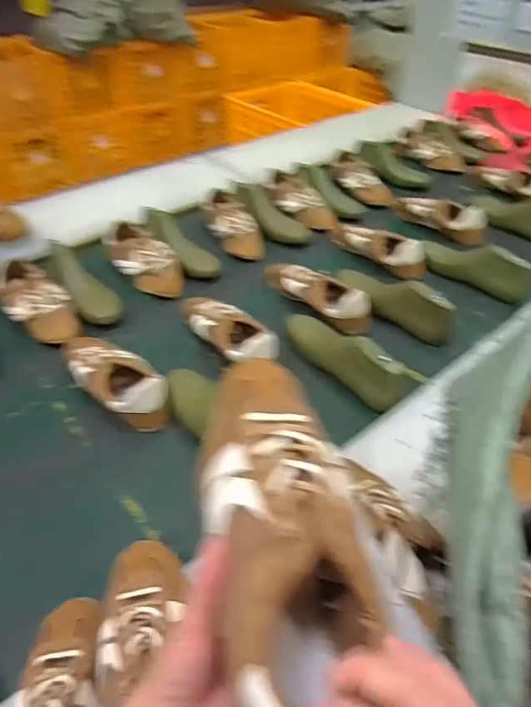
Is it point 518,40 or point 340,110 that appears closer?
point 518,40

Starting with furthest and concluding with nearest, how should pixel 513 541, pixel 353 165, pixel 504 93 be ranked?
pixel 504 93, pixel 353 165, pixel 513 541

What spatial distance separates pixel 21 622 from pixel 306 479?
18.77 inches

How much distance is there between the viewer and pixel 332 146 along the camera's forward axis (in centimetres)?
175.6

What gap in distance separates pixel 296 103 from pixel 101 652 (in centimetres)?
239.3

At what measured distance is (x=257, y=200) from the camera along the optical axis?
1.30 meters

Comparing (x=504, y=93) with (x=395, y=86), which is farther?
(x=395, y=86)

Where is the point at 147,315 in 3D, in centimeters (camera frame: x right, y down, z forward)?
(-23.6, -7.6, 99.5)

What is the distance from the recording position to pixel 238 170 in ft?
5.76

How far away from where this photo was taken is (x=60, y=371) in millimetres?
924

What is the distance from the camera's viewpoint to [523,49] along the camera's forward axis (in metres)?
1.62

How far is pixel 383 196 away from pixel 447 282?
1.348ft

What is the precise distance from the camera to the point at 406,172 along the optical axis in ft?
5.06

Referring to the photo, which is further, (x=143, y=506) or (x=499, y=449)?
(x=143, y=506)

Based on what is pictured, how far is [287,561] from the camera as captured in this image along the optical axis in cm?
26.5

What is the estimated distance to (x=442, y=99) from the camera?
191.6 centimetres

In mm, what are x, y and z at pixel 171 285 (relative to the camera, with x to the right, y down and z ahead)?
(-200, -146, 1058)

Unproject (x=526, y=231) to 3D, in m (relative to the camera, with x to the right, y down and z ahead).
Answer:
(0.650, -0.305, 1.226)

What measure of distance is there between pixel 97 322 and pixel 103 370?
209 millimetres

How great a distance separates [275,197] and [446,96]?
1.06 meters

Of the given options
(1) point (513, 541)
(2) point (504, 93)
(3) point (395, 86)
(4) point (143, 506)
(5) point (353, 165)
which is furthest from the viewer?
(3) point (395, 86)

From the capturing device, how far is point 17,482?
2.307ft

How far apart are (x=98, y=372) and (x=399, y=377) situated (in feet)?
1.61
